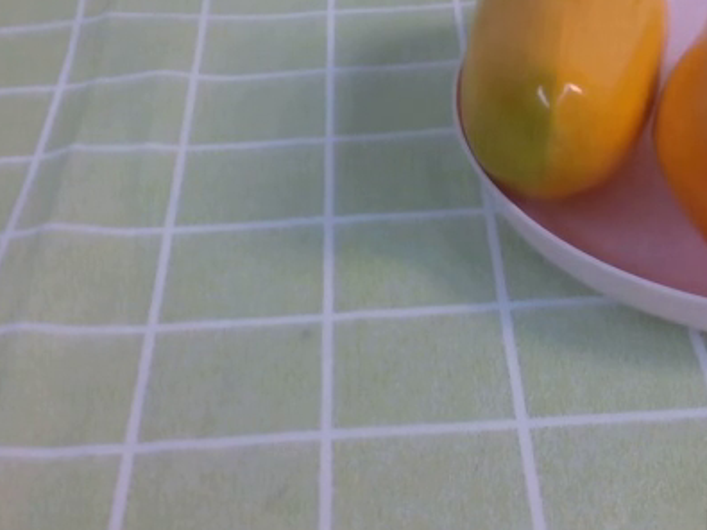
Operator: How much farther away does the point at column 31, row 11 sit than the pink plate at column 670, row 292?
Robot: 16.0 centimetres
Operator: How much farther away does the point at column 267, row 151 sit than the point at column 310, row 342?
Robot: 6.2 centimetres
Operator: How much farther away does the point at column 394, row 162 sit than the point at column 457, row 346?
Robot: 5.8 centimetres
Operator: How much farther away does the point at column 464, row 213 sit than the point at column 477, row 504?
Robot: 7.3 centimetres
Operator: Please give distance of the point at column 267, row 151 from the pink plate at column 670, row 292.
Robot: 14.4 centimetres
